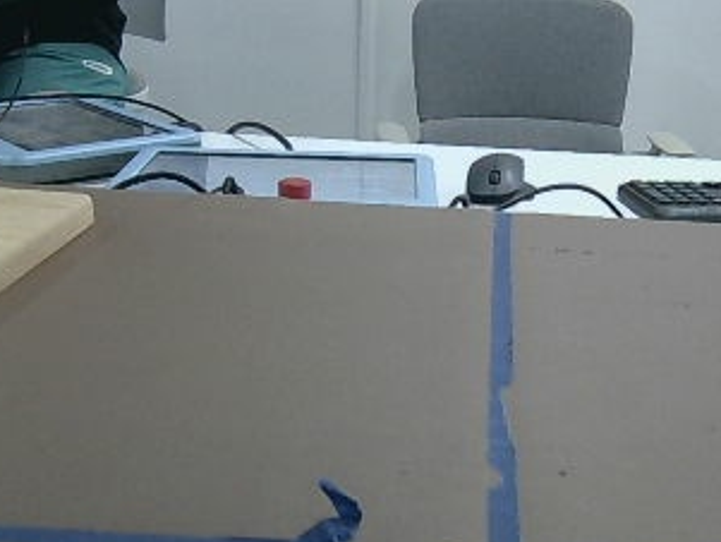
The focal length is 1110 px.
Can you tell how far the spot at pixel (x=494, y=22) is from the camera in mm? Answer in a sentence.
The range from the camera to the spot at pixel (x=494, y=22) is 2184mm.
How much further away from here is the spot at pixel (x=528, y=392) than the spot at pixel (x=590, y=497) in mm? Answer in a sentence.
Behind the spot at pixel (x=590, y=497), at a greater camera distance, sits the spot at pixel (x=528, y=392), by 79mm.
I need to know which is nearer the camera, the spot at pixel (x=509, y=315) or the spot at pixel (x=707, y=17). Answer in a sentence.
Between the spot at pixel (x=509, y=315) and the spot at pixel (x=707, y=17), the one closer to the camera is the spot at pixel (x=509, y=315).
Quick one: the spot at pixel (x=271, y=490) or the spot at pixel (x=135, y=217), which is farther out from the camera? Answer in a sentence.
Comparing the spot at pixel (x=135, y=217) with the spot at pixel (x=271, y=490), the object at greater depth is the spot at pixel (x=135, y=217).
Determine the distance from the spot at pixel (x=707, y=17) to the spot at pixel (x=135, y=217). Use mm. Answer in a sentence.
The estimated distance from the spot at pixel (x=135, y=217) to the spot at pixel (x=707, y=17) is 2129mm.
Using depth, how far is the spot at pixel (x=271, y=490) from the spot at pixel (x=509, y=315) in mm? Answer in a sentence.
As the crow flies, the spot at pixel (x=271, y=490) to the spot at pixel (x=509, y=315) is 194mm.
